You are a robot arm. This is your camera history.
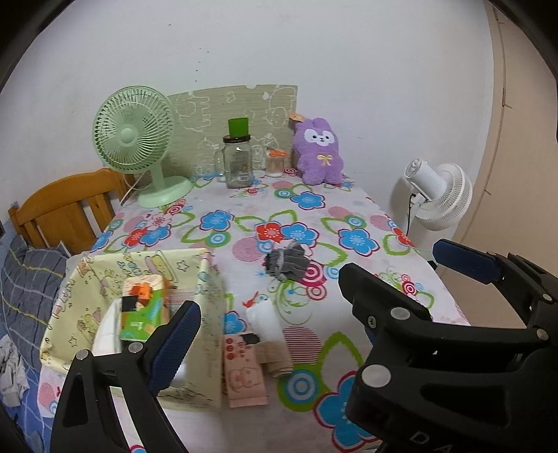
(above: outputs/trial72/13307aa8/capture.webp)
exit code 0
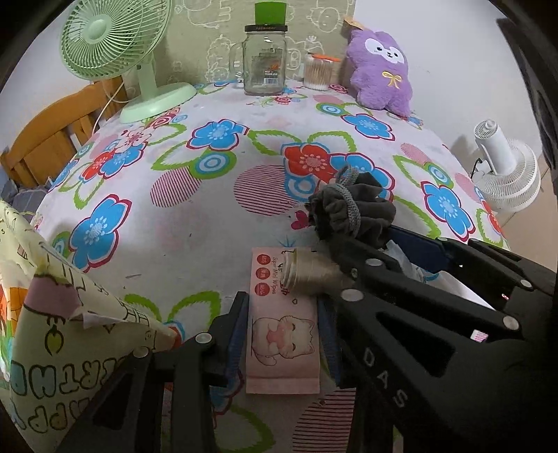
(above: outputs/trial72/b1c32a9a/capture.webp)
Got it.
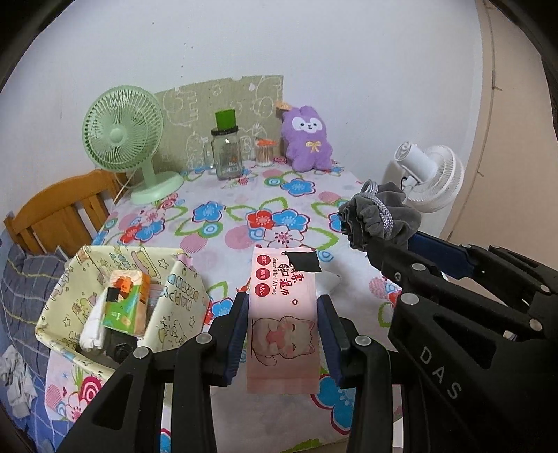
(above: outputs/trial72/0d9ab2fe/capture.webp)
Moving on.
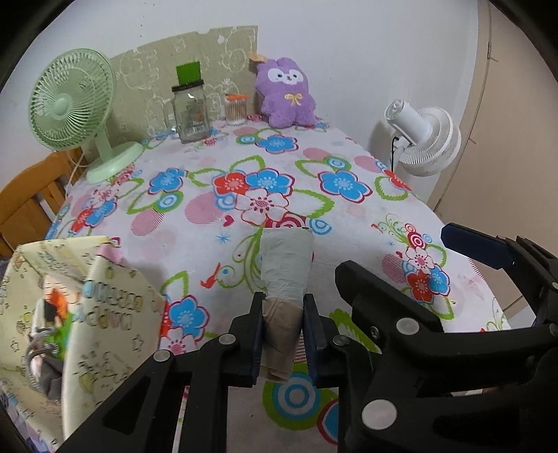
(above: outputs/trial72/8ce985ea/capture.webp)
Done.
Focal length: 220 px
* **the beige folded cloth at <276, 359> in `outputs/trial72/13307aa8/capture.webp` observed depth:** 20.8 centimeters
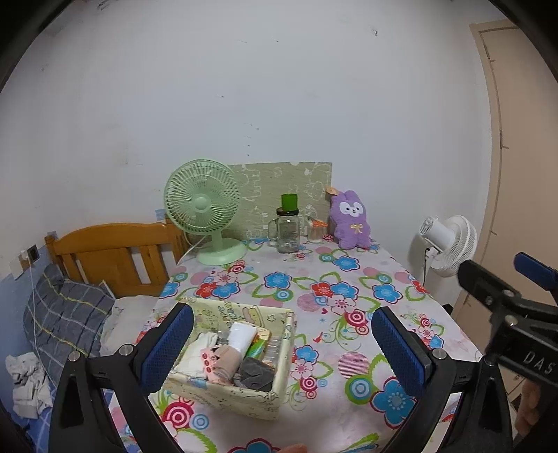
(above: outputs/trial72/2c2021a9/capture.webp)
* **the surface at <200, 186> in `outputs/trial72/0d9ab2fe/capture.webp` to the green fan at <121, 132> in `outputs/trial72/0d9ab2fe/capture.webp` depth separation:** 22.2 centimeters
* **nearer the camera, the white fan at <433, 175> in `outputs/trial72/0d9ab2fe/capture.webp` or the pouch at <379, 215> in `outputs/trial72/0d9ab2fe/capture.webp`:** the pouch
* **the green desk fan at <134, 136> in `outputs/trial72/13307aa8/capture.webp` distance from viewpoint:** 33.9 centimeters
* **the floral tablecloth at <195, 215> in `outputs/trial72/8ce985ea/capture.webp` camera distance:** 26.2 centimeters
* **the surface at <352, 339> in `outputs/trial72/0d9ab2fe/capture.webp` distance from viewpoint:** 7.8 centimeters
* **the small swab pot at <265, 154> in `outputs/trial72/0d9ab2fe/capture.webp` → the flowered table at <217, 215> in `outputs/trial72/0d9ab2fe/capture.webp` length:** 28.2 centimeters
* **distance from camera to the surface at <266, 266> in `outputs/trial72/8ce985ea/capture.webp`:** 12.4 centimeters
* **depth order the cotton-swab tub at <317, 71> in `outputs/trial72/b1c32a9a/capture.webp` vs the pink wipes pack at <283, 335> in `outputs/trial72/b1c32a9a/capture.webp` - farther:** the cotton-swab tub
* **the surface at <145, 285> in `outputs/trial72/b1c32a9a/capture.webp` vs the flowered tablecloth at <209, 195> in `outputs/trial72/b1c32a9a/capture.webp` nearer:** the surface at <145, 285> in `outputs/trial72/b1c32a9a/capture.webp`
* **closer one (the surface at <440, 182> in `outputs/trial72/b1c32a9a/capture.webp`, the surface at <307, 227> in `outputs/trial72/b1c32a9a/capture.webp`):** the surface at <307, 227> in `outputs/trial72/b1c32a9a/capture.webp`
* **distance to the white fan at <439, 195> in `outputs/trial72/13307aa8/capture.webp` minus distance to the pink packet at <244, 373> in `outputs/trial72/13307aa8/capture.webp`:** 41.9 centimeters
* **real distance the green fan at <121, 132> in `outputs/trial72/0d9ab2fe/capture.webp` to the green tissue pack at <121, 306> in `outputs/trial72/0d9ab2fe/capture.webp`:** 38.0 centimeters
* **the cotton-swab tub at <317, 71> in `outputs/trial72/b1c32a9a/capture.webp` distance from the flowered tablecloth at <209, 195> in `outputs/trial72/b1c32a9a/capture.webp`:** 36.5 centimeters
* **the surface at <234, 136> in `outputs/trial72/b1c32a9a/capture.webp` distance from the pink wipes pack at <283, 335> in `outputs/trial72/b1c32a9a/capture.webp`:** 22.4 centimeters
